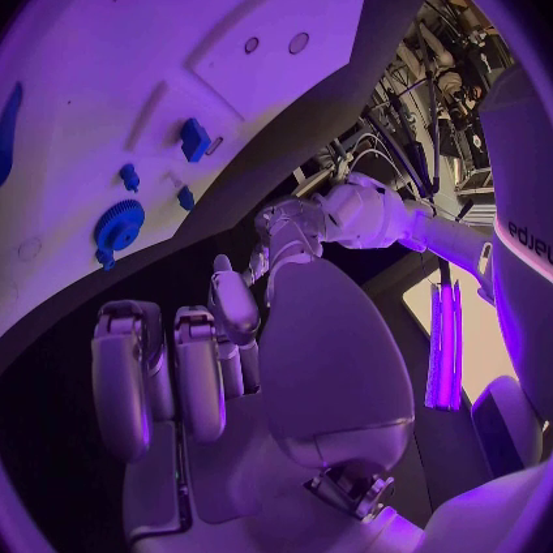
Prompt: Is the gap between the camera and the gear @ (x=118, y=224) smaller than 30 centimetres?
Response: yes

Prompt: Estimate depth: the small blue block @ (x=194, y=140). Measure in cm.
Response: 11.6 centimetres, roughly.

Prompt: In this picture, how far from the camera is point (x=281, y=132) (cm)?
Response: Approximately 27.7 centimetres.

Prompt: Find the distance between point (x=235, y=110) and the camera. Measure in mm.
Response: It's 146 millimetres away.

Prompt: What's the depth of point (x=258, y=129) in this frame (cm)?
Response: It's 21.9 centimetres away.

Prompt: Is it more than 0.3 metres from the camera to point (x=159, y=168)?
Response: no

